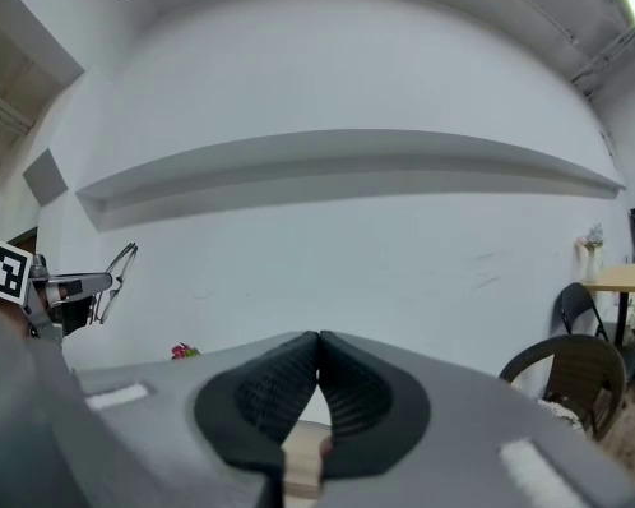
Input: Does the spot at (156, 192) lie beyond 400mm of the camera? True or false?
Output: true
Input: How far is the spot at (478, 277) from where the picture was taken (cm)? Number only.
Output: 62.8
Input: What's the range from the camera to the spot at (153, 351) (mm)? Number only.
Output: 584
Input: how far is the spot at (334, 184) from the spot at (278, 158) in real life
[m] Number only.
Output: 0.214
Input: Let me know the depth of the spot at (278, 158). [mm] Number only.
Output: 604
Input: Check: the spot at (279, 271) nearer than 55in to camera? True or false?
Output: true
